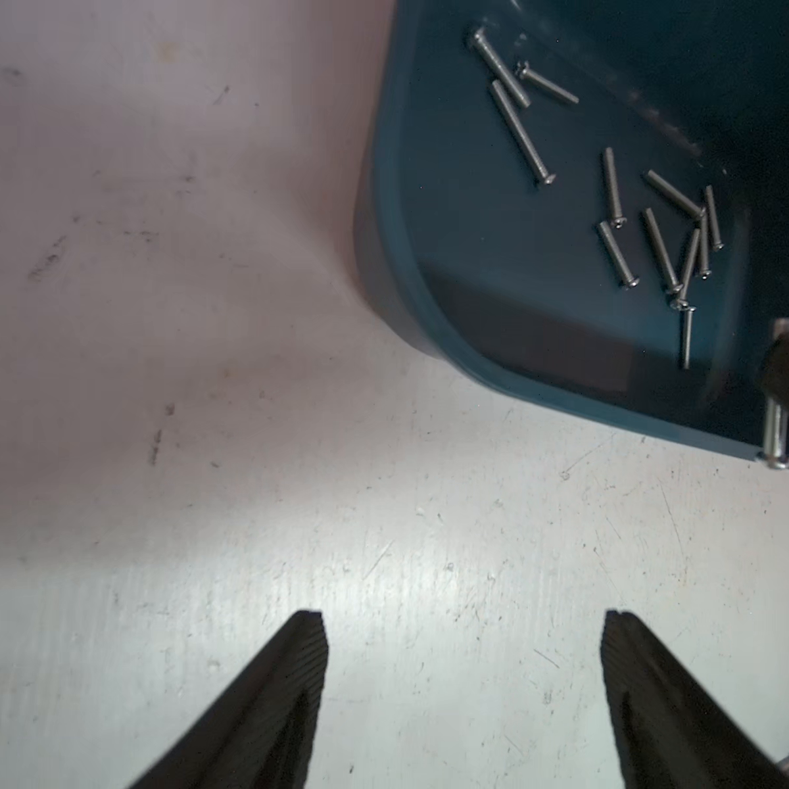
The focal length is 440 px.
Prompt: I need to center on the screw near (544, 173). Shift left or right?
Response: Pretty sure it's right.

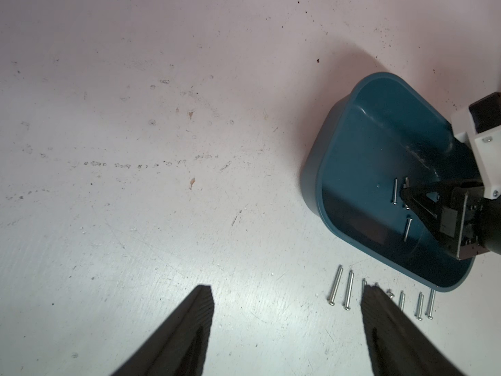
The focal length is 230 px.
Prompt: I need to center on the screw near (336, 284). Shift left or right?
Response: Pretty sure it's right.

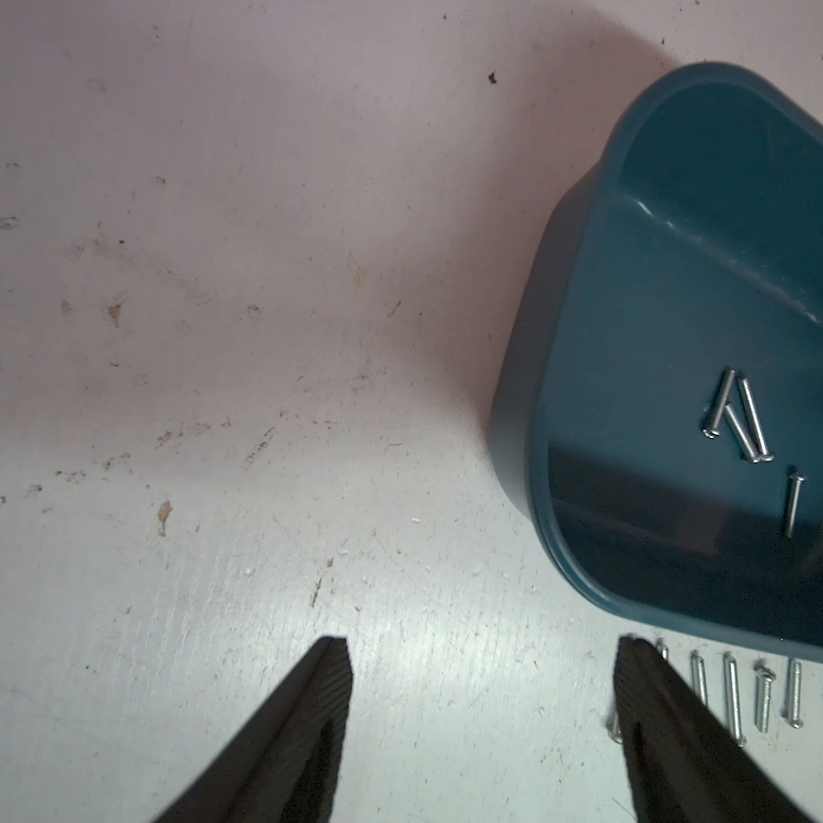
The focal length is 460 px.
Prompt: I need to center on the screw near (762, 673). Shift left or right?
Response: Pretty sure it's right.

